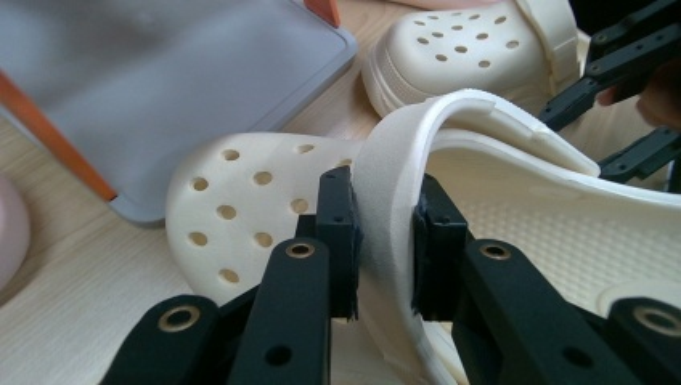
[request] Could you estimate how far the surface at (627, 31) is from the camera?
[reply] 20.5 cm
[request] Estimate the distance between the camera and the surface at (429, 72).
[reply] 25.1 cm
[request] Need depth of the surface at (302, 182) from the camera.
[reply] 16.7 cm
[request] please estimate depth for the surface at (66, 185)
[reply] 21.1 cm
